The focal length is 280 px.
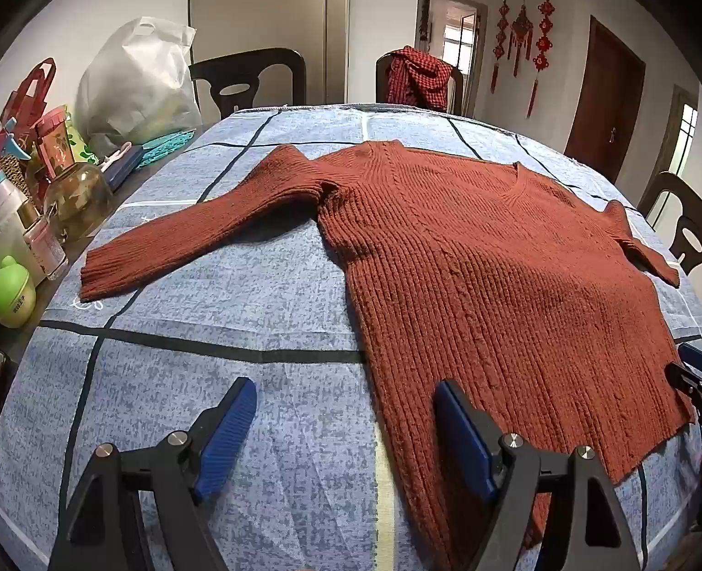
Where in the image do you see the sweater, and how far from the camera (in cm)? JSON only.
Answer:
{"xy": [485, 275], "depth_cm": 15.0}

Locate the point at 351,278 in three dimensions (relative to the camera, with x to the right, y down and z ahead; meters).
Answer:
(0.000, -0.004, 0.154)

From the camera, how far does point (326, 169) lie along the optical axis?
0.226 metres

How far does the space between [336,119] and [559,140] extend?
234.8 centimetres

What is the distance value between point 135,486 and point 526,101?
313.4 cm

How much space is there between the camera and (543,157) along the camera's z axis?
0.432 metres

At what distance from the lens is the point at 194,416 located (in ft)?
0.331

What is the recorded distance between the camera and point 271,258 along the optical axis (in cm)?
17.4

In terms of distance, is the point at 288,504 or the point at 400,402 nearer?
the point at 288,504

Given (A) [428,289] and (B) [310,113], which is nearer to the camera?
(A) [428,289]

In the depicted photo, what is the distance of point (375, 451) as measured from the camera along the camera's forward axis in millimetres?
98

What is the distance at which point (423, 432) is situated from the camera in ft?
0.325

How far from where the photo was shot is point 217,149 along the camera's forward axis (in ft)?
1.060

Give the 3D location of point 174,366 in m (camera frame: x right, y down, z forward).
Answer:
(-0.087, 0.038, 0.116)

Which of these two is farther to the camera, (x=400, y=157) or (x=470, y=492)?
(x=400, y=157)

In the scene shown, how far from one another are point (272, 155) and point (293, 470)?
0.780 ft

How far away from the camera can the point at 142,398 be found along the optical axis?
0.101 m

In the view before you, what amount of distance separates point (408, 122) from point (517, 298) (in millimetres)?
423
